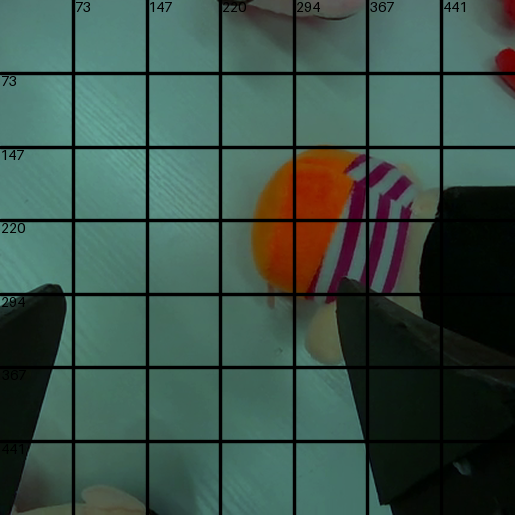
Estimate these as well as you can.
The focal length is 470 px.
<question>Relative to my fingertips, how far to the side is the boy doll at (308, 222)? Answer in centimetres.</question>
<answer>right by 4.7cm</answer>
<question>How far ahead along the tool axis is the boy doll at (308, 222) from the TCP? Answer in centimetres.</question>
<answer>5.7cm</answer>
